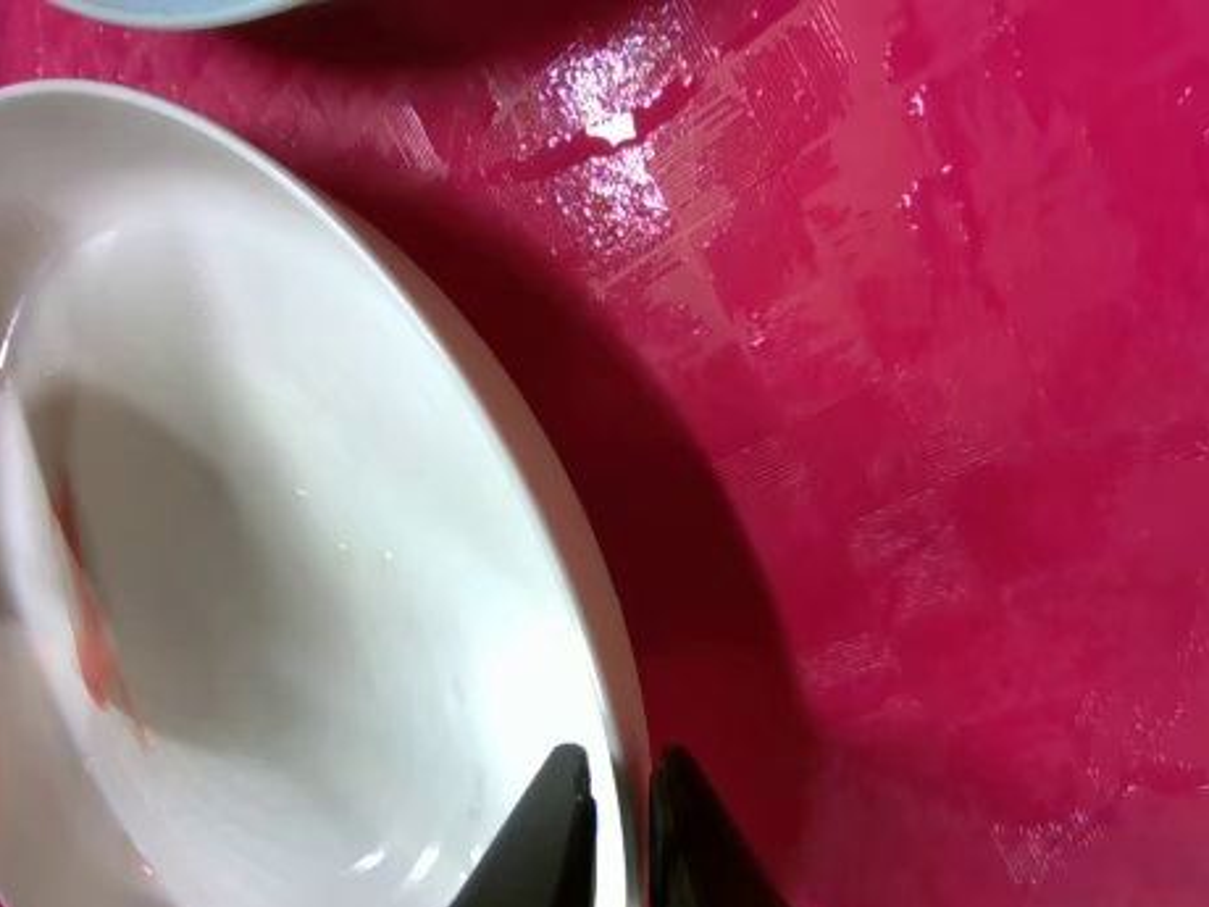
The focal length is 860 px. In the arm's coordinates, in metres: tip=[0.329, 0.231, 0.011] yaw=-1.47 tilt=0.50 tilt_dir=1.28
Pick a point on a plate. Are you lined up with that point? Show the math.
Plate: pixel (211, 358)
Spot straight below the gripper: (685, 706)
Gap right in the image ≈ -0.080 m
Gap up in the image ≈ 0.041 m
Image right, in the arm's axes = (cos(yaw), sin(yaw)) = (cos(-1.47), sin(-1.47)) = (0.101, -0.995)
Image up, in the arm's axes = (-sin(yaw), cos(yaw)) = (0.995, 0.101)
Move = gap right × image right + gap up × image up = -0.080 × (0.101, -0.995) + 0.041 × (0.995, 0.101) = (0.033, 0.084) m
Target = tip + move = (0.329, 0.231) + (0.033, 0.084) = (0.362, 0.315) m
Distance to move = √(0.033² + 0.084²) = 0.090 m
Lined up (within 0.02 m)? 0.090 ≥ 0.02, so no
